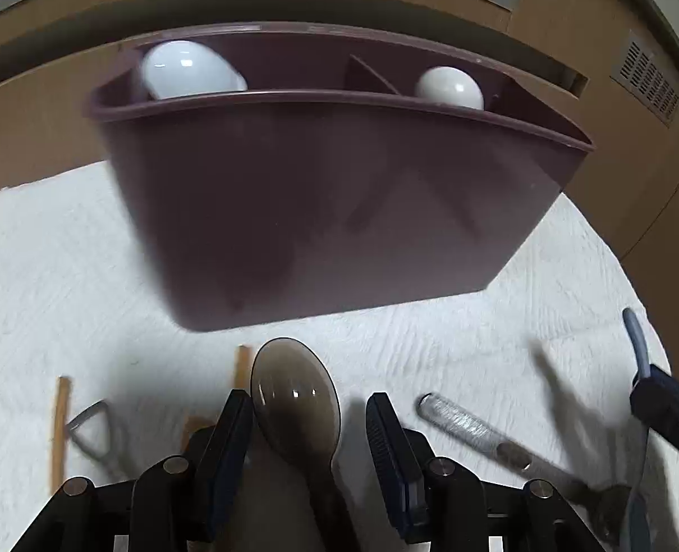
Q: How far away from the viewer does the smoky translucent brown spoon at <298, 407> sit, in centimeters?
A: 11.4 cm
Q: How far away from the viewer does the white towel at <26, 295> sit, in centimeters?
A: 12.8 cm
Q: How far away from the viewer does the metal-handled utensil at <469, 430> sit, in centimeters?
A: 13.3 cm
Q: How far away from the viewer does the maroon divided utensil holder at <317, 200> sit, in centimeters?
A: 9.7 cm
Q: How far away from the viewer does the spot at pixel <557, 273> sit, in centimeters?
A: 21.3 cm
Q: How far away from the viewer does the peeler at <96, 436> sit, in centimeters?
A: 10.0 cm
